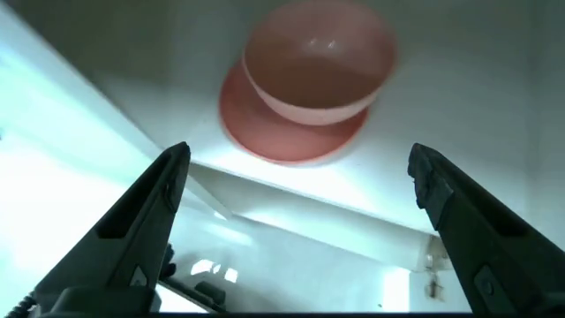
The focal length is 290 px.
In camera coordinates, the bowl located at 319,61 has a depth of 309 mm.
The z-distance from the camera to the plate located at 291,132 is 291 mm.
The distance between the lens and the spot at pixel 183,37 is 363 mm.
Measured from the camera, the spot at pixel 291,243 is 641 mm away.
